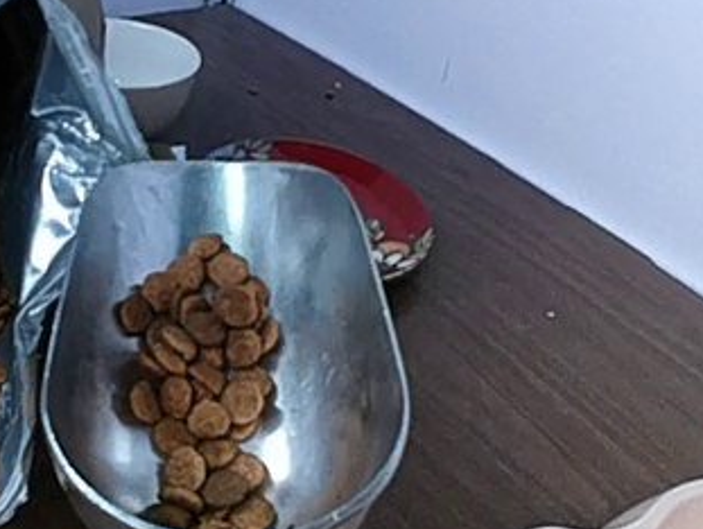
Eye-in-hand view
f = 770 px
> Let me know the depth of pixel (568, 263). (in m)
~0.533 m
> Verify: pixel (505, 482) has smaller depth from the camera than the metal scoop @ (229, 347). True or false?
false
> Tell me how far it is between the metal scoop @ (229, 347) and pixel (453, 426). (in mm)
~255 mm
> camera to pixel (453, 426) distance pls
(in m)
~0.384 m
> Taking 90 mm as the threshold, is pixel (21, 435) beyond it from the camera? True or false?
true
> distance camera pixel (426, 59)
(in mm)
~685 mm
